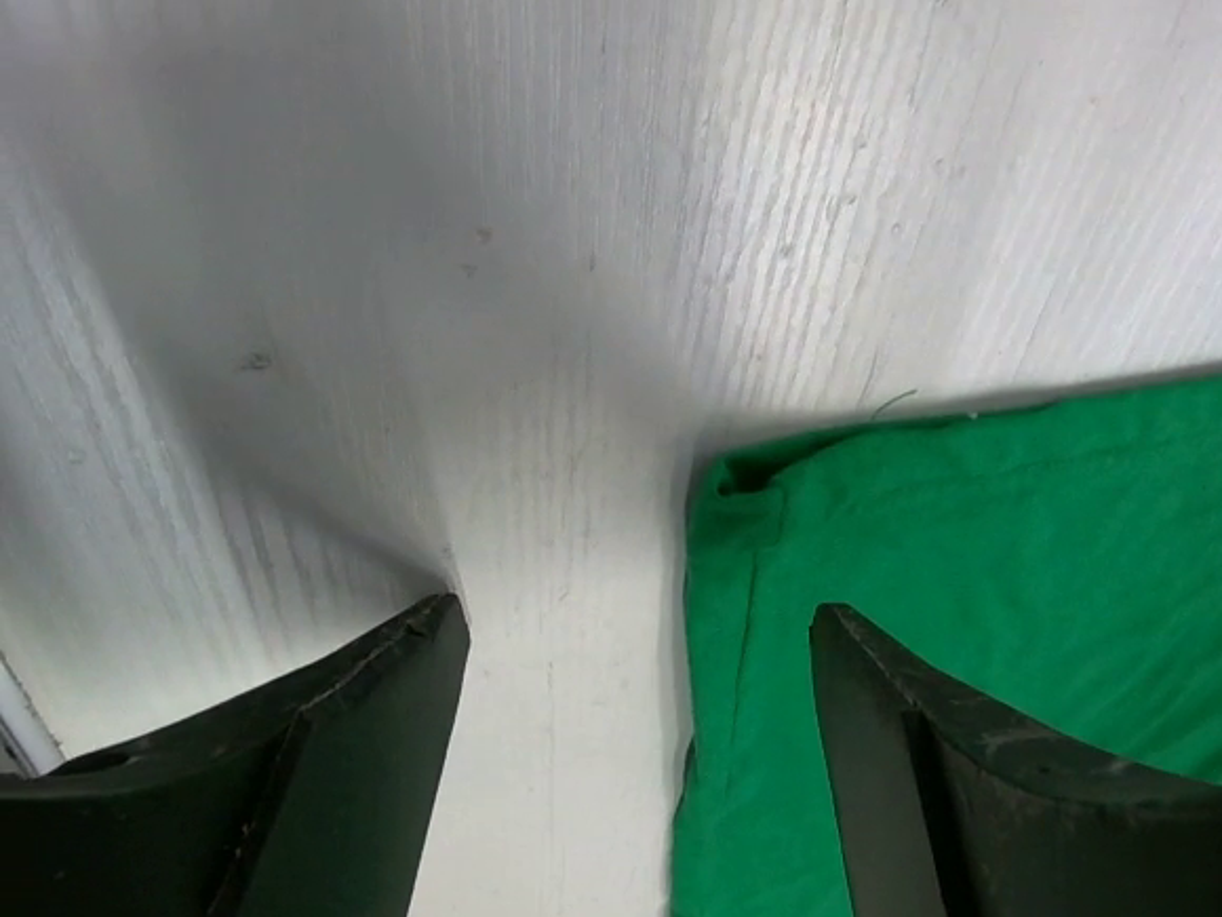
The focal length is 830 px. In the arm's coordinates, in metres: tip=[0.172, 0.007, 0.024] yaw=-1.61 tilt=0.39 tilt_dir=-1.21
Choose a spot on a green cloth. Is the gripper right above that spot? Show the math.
Green cloth: pixel (1121, 563)
Spot straight below the gripper: (610, 561)
Gap right in the picture ≈ 0.134 m
Gap up in the picture ≈ -0.041 m
Picture right, in the arm's axes = (cos(yaw), sin(yaw)) = (cos(-1.61), sin(-1.61)) = (-0.039, -0.999)
Picture up, in the arm's axes = (-sin(yaw), cos(yaw)) = (0.999, -0.039)
Move = gap right · picture right + gap up · picture up = 0.134 · (-0.039, -0.999) + (-0.041) · (0.999, -0.039) = (-0.046, -0.132) m
Target = tip + move = (0.172, 0.007) + (-0.046, -0.132) = (0.126, -0.125) m
Distance to move = √((-0.046)² + (-0.132)²) = 0.140 m
Lined up (within 0.02 m)? 0.140 ≥ 0.02, so no
